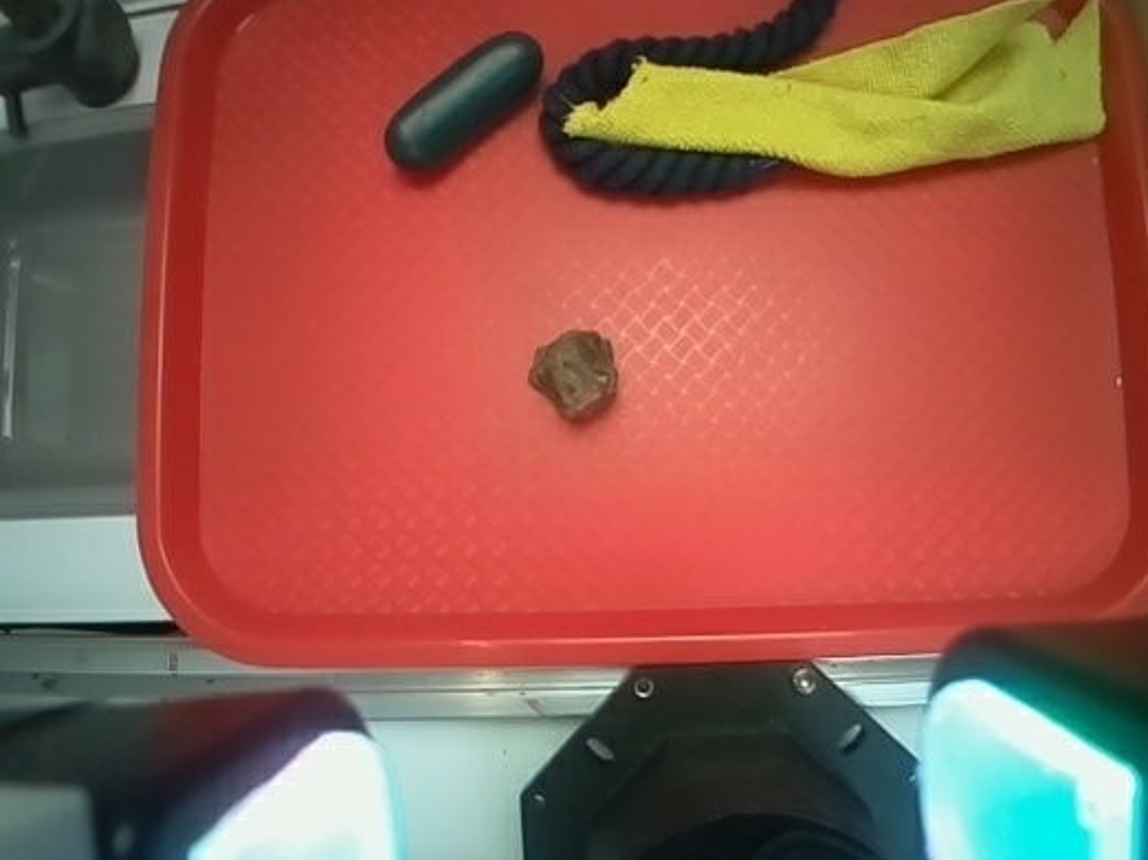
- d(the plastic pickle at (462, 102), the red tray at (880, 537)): 9.4 inches
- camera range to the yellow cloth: 10.9 inches
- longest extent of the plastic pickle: 2.9 inches
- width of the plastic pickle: 1.0 inches
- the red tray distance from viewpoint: 11.3 inches
